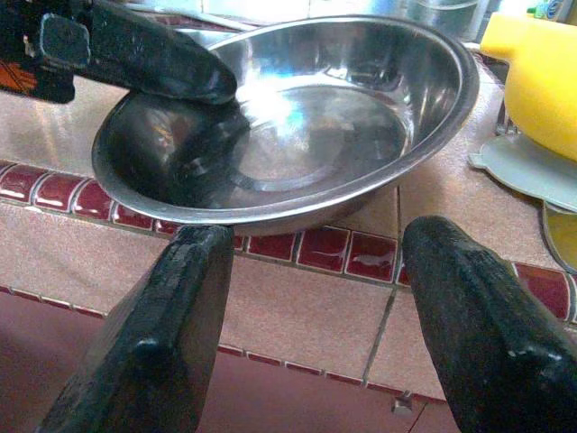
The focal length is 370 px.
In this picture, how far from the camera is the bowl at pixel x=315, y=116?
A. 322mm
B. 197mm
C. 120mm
B

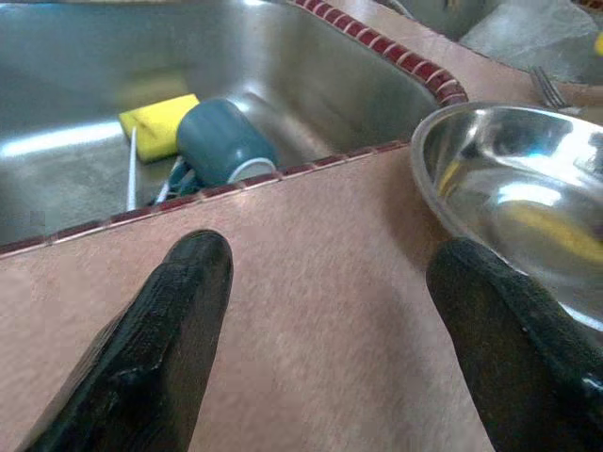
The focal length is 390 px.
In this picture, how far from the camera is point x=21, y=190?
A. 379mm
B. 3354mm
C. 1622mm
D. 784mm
A

